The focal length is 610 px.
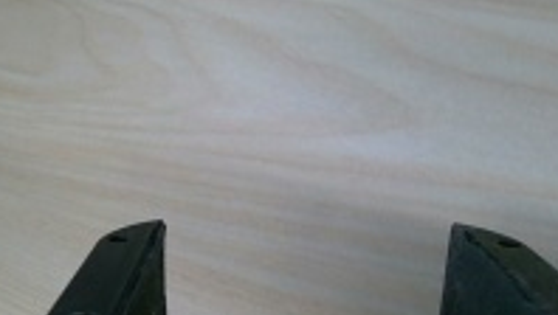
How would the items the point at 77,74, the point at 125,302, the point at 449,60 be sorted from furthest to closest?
the point at 77,74
the point at 449,60
the point at 125,302

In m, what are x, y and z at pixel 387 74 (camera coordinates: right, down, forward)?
(0.027, -0.021, 0.162)

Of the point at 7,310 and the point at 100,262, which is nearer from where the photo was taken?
the point at 100,262

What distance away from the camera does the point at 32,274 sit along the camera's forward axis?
18.2cm

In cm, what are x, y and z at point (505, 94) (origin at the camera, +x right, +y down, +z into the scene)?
(5.3, -1.4, 14.9)

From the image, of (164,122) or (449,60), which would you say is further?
(164,122)

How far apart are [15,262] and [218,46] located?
9.2 cm

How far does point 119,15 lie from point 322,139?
0.285 ft

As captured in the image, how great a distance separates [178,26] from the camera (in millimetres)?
193

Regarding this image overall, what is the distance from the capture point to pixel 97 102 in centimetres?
19.5

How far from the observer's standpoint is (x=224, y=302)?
15.7 cm

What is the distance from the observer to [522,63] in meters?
0.150

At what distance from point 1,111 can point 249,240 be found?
0.109m

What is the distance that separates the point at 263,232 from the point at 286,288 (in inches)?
0.64

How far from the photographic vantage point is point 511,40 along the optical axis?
15.3cm

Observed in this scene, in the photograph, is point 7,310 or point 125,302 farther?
point 7,310

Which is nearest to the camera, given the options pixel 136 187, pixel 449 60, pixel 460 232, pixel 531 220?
pixel 460 232

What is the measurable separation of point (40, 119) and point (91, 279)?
136 mm

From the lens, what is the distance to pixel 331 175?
15.8 centimetres

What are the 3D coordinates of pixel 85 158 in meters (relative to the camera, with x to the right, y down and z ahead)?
(-0.060, 0.001, 0.189)

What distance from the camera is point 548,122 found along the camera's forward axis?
14.3 centimetres

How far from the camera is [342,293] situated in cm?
14.6

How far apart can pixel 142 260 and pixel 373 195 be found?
7.7cm
